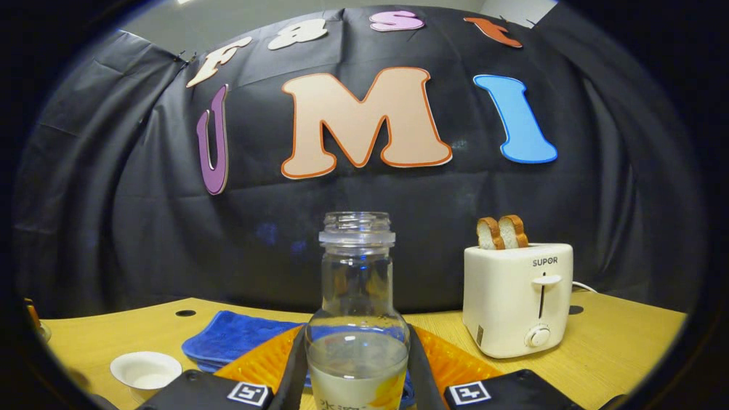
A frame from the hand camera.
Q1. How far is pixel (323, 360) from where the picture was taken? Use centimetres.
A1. 8.5 cm.

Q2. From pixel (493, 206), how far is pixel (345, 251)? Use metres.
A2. 0.424 m.

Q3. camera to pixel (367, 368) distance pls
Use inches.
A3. 3.2 in.

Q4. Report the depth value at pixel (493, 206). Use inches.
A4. 16.3 in.

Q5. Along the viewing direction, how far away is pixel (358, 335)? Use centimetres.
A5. 9.2 cm.

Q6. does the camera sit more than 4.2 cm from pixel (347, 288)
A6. Yes.

